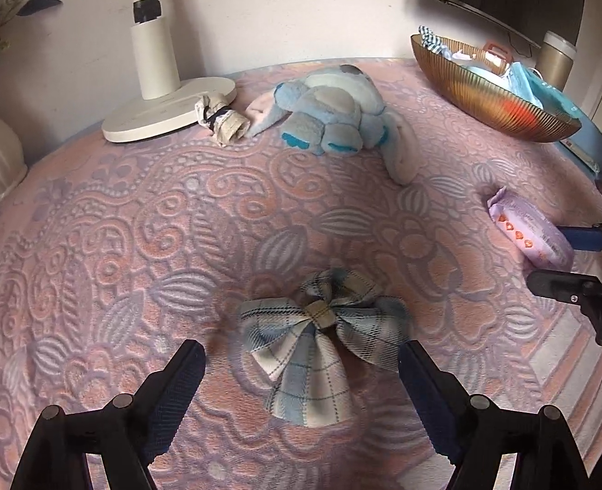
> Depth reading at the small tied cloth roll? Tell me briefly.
Roughly 19.5 cm from the viewpoint.
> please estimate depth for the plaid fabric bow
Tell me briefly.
Maybe 11.4 cm.
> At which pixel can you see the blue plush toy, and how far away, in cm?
(x=334, y=110), 17.7 cm
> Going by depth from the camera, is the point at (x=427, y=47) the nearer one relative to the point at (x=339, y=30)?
yes
